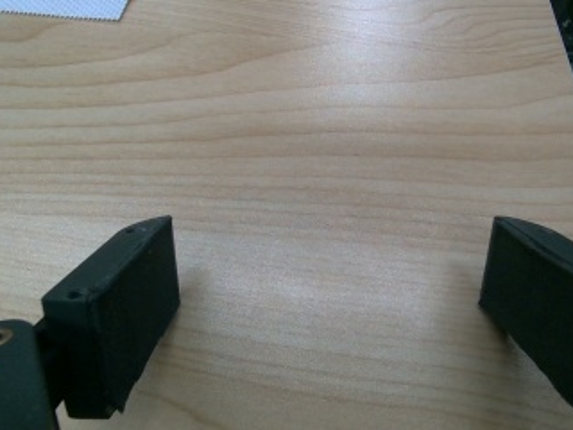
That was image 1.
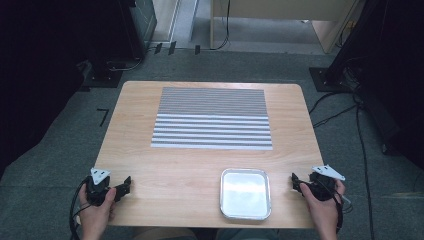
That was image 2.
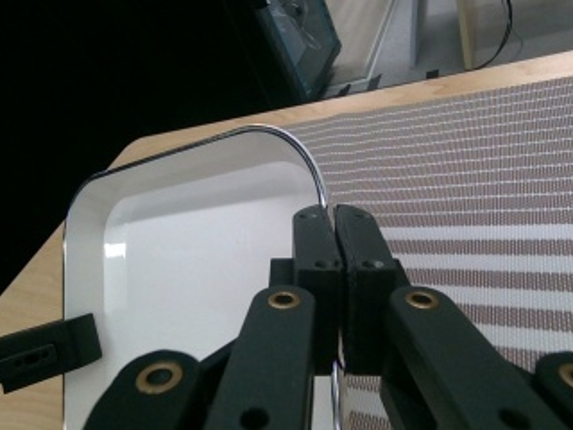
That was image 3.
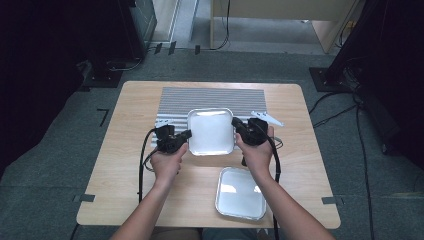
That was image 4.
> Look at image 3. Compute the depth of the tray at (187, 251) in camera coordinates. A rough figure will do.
The depth is 179 mm.
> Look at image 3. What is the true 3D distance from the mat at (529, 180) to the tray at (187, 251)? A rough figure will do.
About 221 mm.
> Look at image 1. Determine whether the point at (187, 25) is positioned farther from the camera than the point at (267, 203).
Yes.
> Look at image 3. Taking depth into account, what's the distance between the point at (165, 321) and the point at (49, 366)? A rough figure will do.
~55 mm
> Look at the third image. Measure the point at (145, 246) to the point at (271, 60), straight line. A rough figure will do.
About 1294 mm apart.
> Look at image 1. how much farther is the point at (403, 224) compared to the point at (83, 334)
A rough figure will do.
Around 51 mm deeper.
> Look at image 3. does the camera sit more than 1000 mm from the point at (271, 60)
Yes.
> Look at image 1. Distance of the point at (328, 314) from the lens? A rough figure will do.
That's 100 mm.
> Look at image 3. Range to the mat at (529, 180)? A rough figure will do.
Somewhere near 250 mm.
